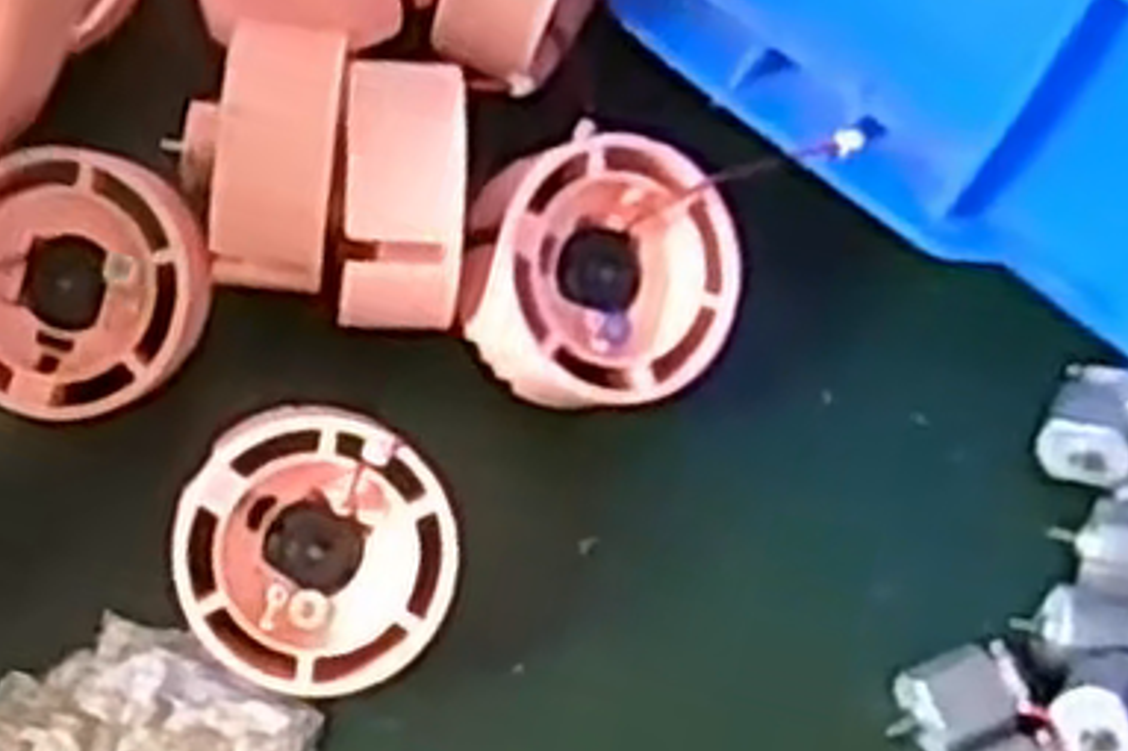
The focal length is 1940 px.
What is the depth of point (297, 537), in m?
0.370
